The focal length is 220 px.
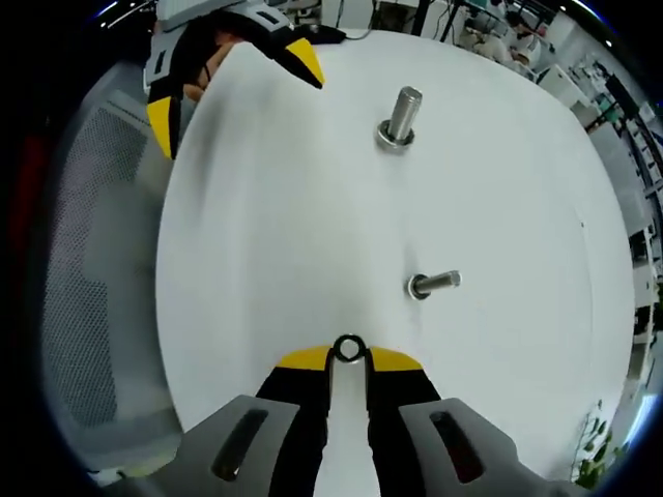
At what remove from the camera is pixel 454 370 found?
0.478 feet

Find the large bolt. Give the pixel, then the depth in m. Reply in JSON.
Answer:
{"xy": [400, 116], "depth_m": 0.148}

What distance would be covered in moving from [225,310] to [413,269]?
152 mm

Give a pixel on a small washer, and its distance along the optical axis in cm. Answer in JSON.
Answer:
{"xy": [349, 349], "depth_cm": 14.7}

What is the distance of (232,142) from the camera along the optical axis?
0.19 meters

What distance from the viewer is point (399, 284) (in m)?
0.16

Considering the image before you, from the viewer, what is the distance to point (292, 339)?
0.15 meters

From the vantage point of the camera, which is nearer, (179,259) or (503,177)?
(179,259)

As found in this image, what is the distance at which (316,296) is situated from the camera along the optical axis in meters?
0.16

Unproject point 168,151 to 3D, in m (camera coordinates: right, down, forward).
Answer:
(-0.117, -0.070, 0.104)

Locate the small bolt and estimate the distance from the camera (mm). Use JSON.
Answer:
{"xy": [433, 283], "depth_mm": 129}

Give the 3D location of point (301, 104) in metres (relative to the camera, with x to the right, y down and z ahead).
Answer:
(-0.042, -0.168, 0.204)

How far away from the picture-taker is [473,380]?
0.468 feet

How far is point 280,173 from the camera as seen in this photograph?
0.18 metres

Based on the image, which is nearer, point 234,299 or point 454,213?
point 234,299

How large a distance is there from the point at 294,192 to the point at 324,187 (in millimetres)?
25

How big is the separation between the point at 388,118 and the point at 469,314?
8.24 inches

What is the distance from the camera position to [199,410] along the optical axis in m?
0.13

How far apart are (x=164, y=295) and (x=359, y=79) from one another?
333mm

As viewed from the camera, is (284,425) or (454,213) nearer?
(284,425)
